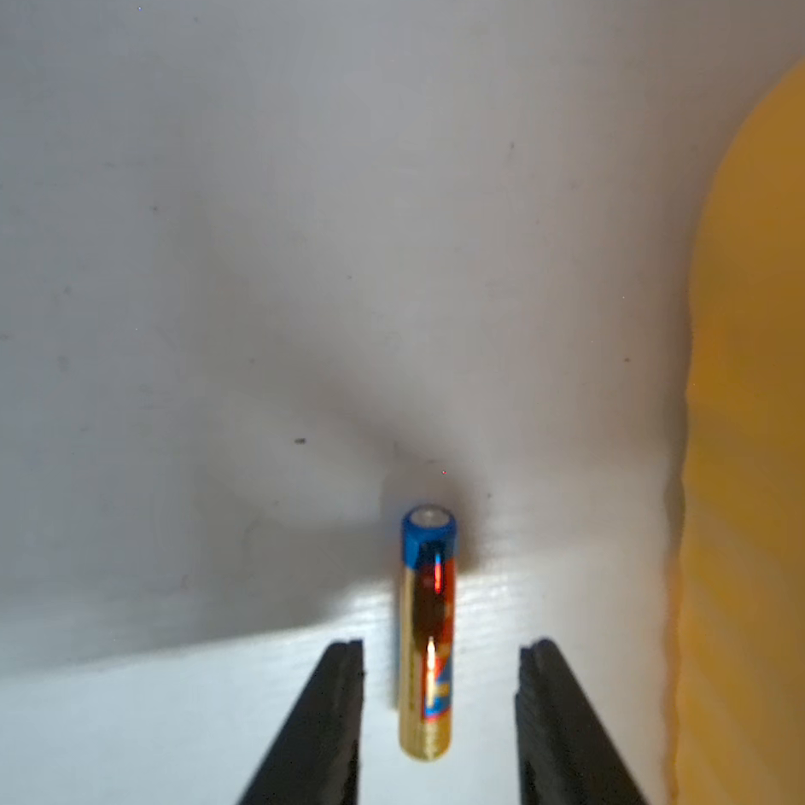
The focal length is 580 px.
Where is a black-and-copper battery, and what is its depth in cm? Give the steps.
Position in the image: (428, 525)
Opposite edges: (424, 760), (429, 505)
Apparent size = √((429 - 424)² + (760 - 505)²) = 255 px
Physical size ≈ 4.4 cm
Distance = focal length · physical size / apparent size = 580 · 4.4 / 255 = 10.0 cm
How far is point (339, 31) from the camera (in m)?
0.084
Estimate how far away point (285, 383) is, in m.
0.094
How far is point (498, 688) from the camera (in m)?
0.115
